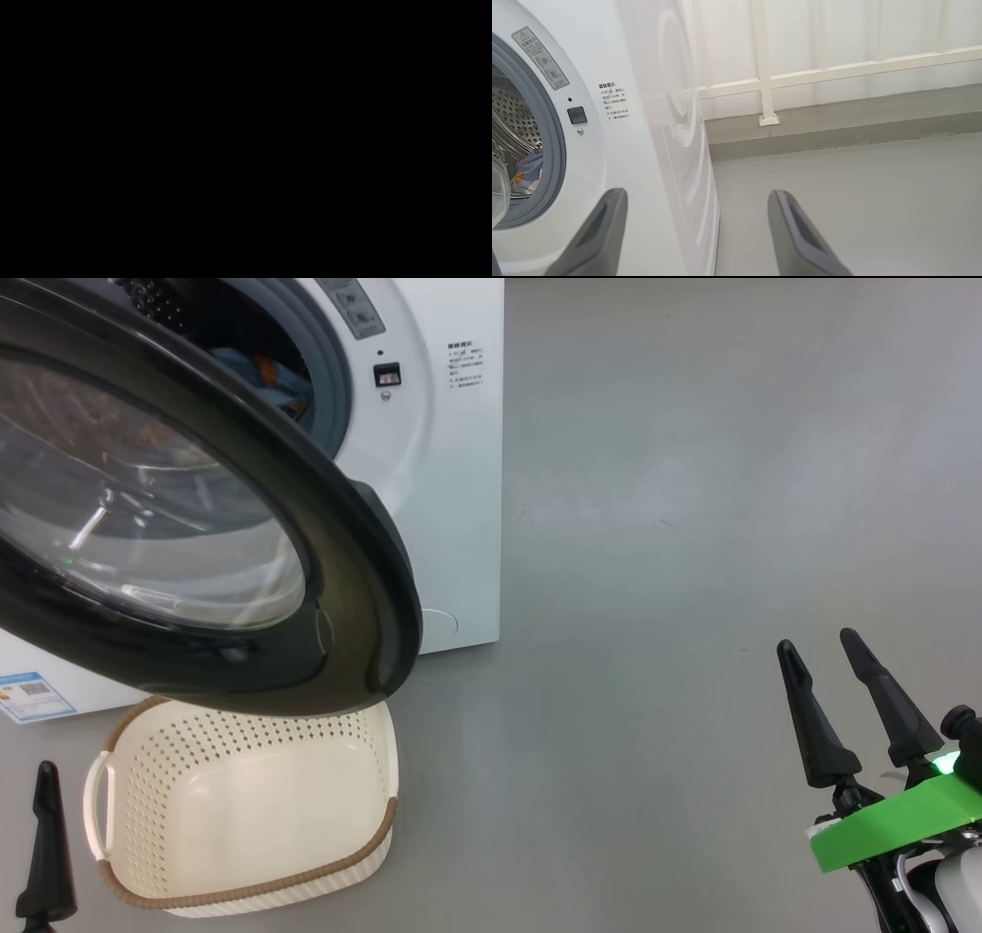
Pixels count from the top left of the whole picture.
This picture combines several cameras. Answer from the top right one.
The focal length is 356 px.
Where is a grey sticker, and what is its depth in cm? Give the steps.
Location: (539, 59)
Endpoints: (519, 30), (563, 87)
Apparent size = √((563 - 519)² + (87 - 30)²) = 72 px
Physical size ≈ 8.3 cm
Depth = focal length × physical size / apparent size = 356 × 8.3 / 72 = 41.0 cm
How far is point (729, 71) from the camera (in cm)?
123.3
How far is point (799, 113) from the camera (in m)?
1.283
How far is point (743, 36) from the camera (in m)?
1.179
